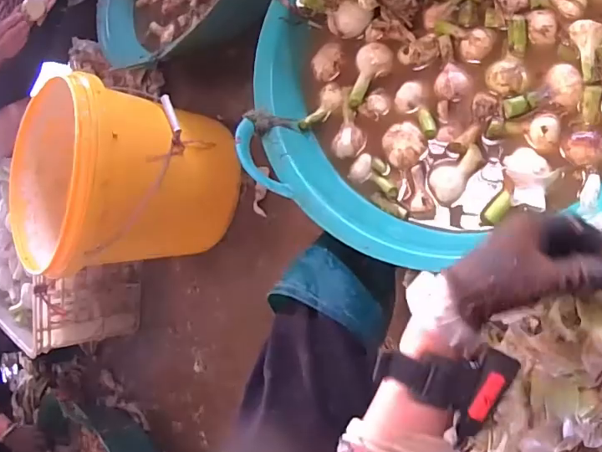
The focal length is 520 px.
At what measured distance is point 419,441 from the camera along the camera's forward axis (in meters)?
0.322

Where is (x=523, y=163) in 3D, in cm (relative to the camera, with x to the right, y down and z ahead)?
(24.0, -7.2, 52.9)

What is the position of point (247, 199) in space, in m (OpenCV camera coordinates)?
(-0.096, -0.046, 0.915)

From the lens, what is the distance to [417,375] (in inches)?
13.08

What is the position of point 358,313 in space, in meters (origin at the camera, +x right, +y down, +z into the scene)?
(0.062, 0.093, 0.552)

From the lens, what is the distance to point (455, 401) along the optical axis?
34.7 cm

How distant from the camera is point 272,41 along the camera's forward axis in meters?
0.702

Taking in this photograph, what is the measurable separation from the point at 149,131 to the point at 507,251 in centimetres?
58.6

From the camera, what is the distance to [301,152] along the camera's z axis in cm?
67.3

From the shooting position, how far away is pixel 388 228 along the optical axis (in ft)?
1.966

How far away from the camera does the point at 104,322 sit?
3.495ft

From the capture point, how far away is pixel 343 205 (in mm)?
615

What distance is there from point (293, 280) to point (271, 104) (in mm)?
253

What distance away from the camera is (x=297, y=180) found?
63.1 centimetres
